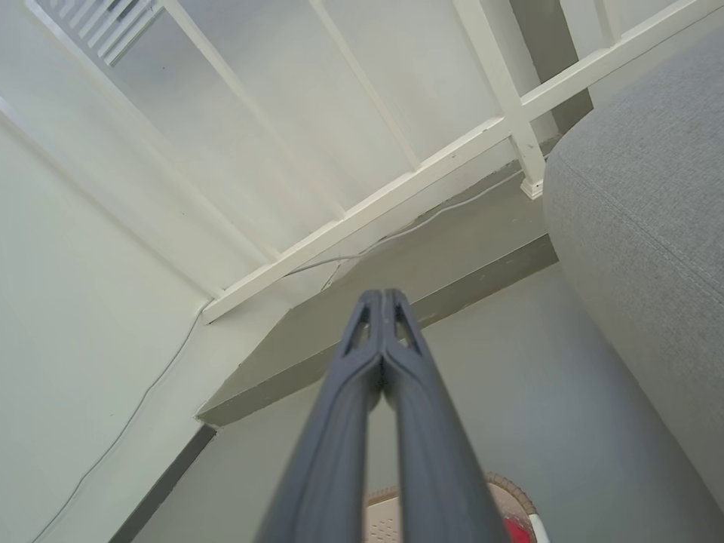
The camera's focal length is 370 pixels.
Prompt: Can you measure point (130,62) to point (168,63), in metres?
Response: Approximately 0.086 m.

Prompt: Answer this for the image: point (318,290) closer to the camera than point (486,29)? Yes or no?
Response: No.

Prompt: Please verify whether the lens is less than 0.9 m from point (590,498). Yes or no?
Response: Yes.

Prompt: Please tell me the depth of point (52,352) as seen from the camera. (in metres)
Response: Approximately 0.758 m.

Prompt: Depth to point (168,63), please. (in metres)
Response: Approximately 0.829 m.

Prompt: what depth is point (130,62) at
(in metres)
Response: Approximately 0.823 m.

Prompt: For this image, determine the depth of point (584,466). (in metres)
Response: Approximately 0.432 m.

